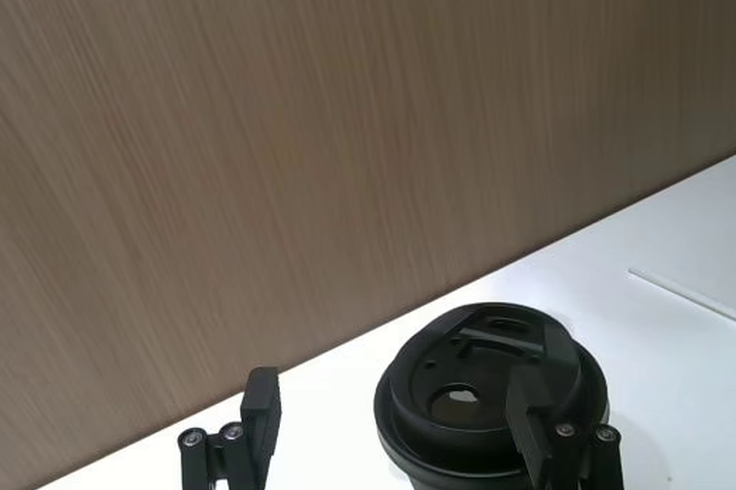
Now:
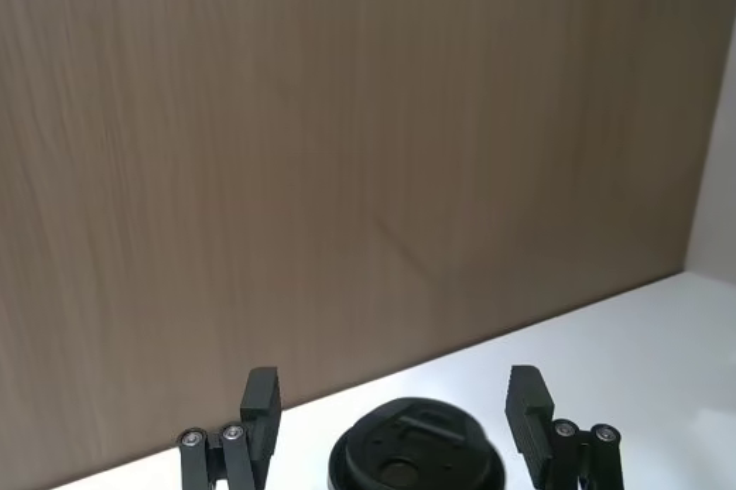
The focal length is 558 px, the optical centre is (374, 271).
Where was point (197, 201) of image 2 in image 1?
[204, 115]
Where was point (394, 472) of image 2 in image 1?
[450, 403]
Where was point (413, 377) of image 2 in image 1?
[506, 277]
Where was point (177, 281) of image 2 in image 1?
[206, 212]
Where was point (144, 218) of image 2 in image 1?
[150, 146]
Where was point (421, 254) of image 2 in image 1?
[492, 133]
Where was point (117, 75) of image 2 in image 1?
out of view
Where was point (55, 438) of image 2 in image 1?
[124, 394]
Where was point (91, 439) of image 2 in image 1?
[160, 391]
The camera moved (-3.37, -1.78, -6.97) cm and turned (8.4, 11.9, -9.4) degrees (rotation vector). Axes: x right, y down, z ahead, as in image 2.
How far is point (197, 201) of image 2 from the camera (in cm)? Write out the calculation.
In image 1: (204, 115)
Lens distortion: small
Without the rotation = (204, 115) rotated by (-8.4, -11.9, 9.4) degrees = (99, 155)
Parallax in x = 99 - 197 = -98 px
Pixels from centre = 99 - 374 = -275 px
Depth = (focal length * move right - pixels from centre * move ahead) / parallax = (558 * (-3.37) - (-275) * (-6.97)) / (-98) = (-1880.46 - 1916.75) / (-98) = -3797.21 / (-98) = 38.7 cm
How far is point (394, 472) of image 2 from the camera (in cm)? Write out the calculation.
In image 1: (450, 403)
Lens distortion: small
Without the rotation = (450, 403) rotated by (-8.4, -11.9, 9.4) degrees = (304, 494)
Parallax in x = 304 - 394 = -90 px
Pixels from centre = 304 - 374 = -70 px
Depth = (focal length * move right - pixels from centre * move ahead) / parallax = (558 * (-3.37) - (-70) * (-6.97)) / (-90) = (-1880.46 - 487.9) / (-90) = -2368.36 / (-90) = 26.3 cm
